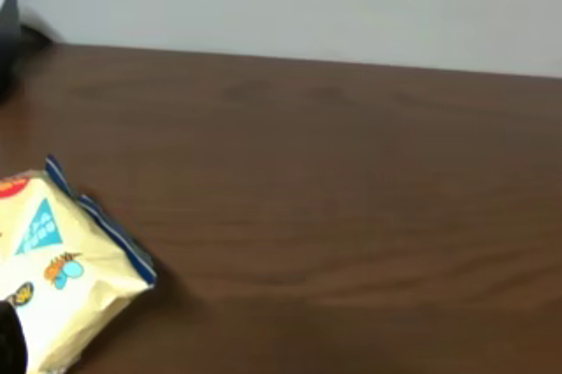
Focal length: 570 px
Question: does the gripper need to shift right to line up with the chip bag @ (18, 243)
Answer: nope

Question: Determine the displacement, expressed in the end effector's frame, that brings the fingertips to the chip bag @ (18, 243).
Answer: left 13.5cm, down 8.3cm, forward 15.2cm

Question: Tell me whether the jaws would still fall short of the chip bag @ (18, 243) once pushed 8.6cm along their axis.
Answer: yep

